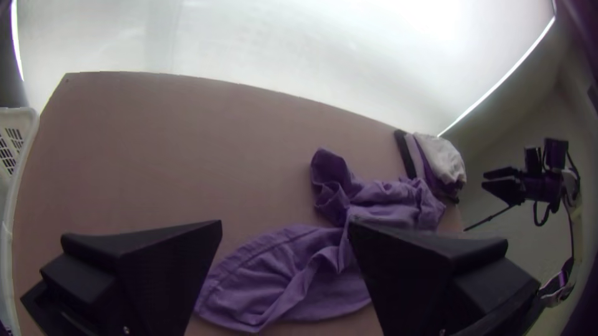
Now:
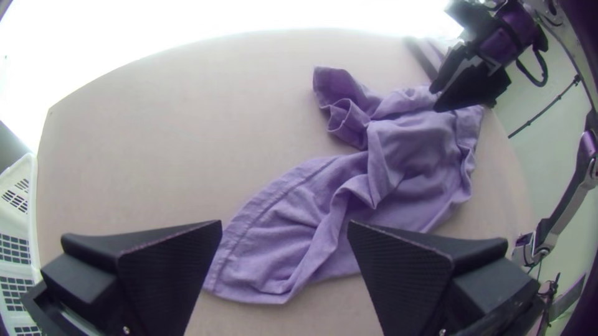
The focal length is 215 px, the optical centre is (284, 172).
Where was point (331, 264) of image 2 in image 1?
[296, 310]
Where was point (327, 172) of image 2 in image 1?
[308, 238]
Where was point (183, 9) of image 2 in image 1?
[221, 43]
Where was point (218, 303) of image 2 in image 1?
[198, 323]
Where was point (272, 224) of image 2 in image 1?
[257, 269]
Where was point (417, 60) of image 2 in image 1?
[401, 154]
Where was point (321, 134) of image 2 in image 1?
[308, 205]
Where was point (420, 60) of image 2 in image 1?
[403, 155]
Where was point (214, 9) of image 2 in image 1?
[247, 55]
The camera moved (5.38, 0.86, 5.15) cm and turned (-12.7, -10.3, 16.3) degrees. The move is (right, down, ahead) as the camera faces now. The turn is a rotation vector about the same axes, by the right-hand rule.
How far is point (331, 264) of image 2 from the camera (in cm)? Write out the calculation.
Match in image 1: (296, 310)
Lens distortion: too large to triangulate
Estimated depth ~ 21.8 cm
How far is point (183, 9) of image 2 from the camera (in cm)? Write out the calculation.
Match in image 1: (221, 43)
Lens distortion: too large to triangulate
Estimated depth ~ 33.4 cm
